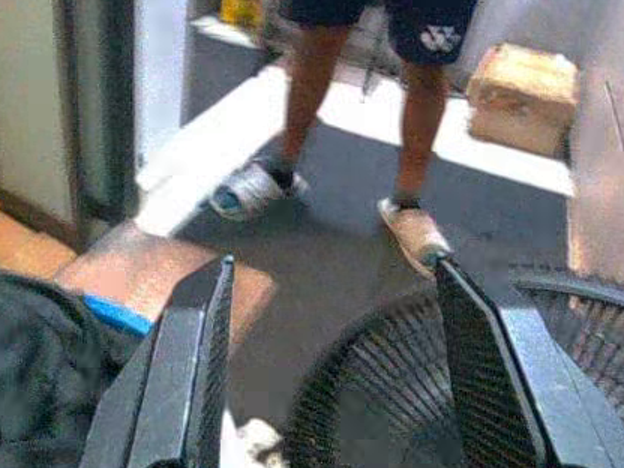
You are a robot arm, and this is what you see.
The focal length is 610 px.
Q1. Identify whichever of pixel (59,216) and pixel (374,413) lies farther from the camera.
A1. pixel (59,216)

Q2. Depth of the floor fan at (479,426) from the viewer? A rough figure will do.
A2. roughly 9 cm

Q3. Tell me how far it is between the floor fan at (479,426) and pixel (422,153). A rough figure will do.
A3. roughly 131 cm

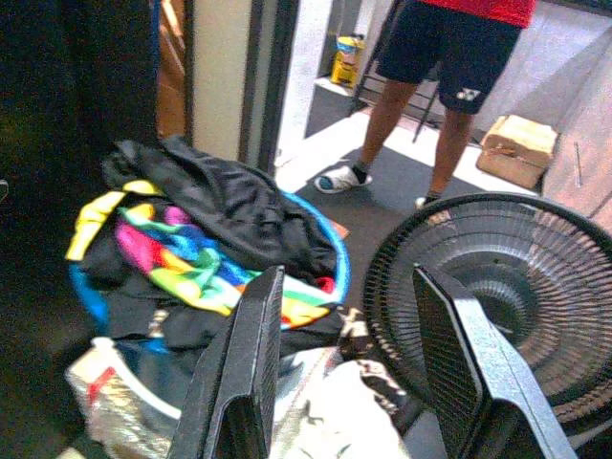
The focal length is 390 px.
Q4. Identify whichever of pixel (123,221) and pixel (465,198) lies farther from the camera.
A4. pixel (465,198)

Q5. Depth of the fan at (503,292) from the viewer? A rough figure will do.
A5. roughly 50 cm

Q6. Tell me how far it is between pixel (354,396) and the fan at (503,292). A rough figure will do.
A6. roughly 41 cm

